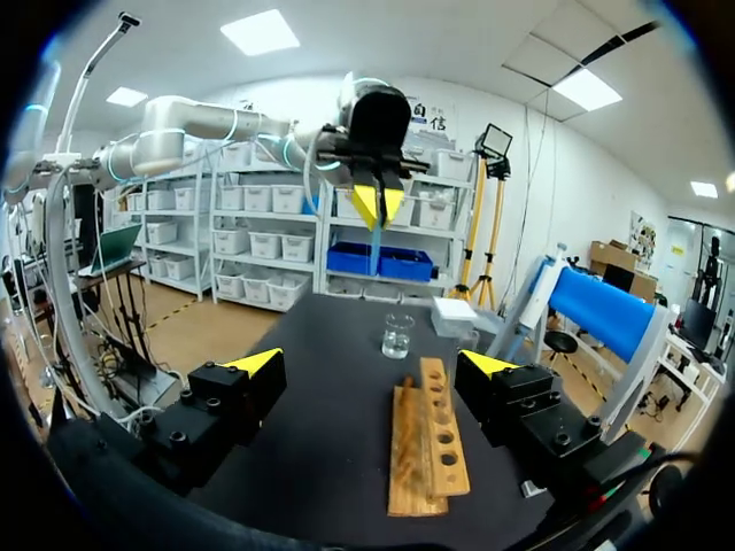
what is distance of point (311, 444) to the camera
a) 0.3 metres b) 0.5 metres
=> a
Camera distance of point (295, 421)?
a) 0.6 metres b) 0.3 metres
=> b
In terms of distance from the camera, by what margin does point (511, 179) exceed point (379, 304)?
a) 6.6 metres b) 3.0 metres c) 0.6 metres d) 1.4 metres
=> d
